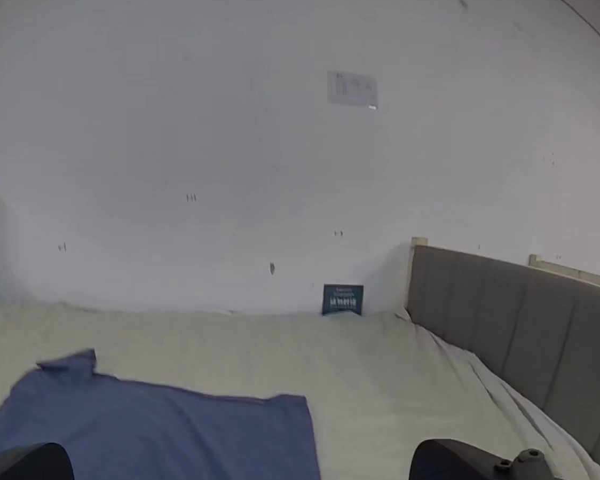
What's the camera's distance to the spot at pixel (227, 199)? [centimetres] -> Roughly 120.5 centimetres from the viewpoint.
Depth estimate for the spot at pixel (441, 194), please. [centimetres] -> Estimated at 133.2 centimetres.
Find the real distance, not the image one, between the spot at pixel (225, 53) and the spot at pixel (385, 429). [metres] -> 1.437 metres
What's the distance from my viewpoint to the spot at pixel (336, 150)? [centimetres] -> It's about 125.8 centimetres away.
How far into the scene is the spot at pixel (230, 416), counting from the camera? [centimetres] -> The depth is 47.1 centimetres.
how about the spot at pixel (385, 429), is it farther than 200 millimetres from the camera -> Yes.
